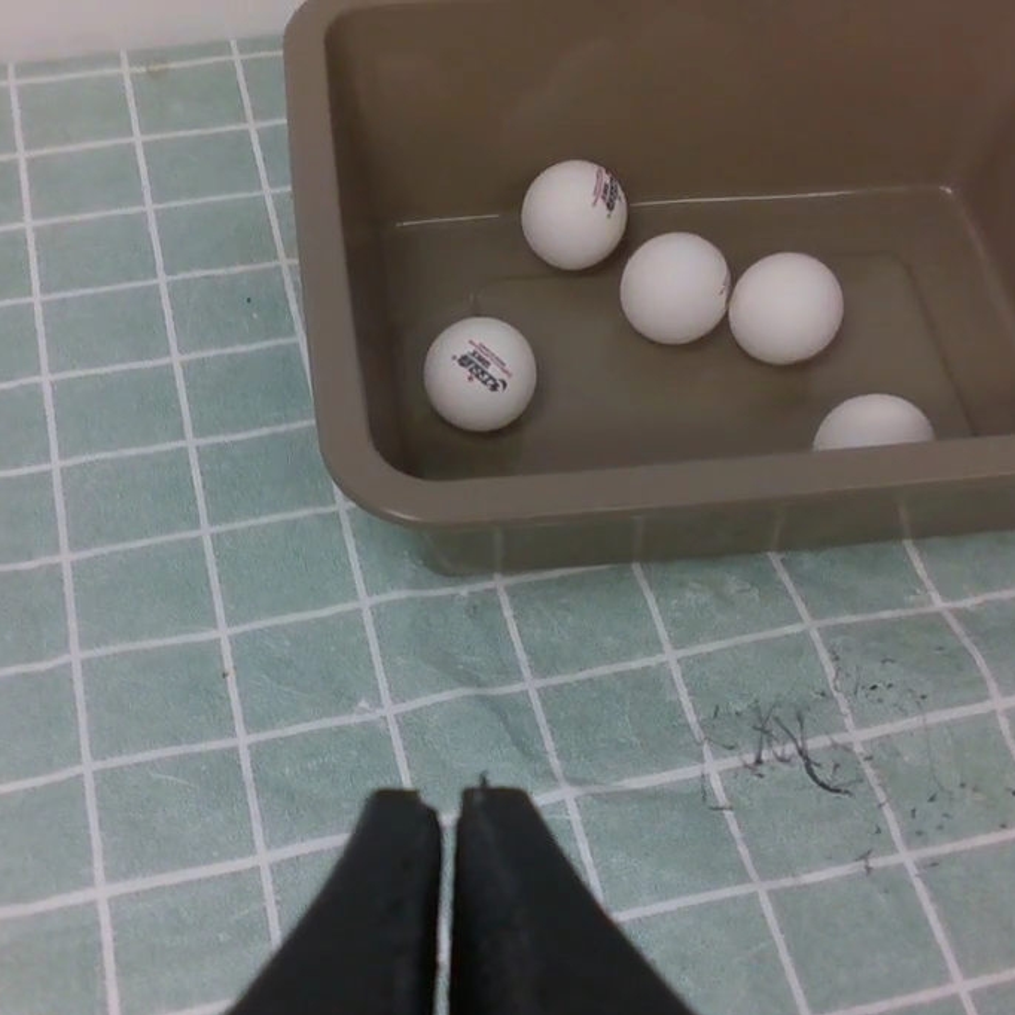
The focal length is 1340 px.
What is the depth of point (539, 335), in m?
0.509
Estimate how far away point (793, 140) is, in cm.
53.2
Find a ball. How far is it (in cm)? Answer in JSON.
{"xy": [789, 299], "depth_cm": 48.1}
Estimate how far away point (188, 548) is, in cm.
45.6
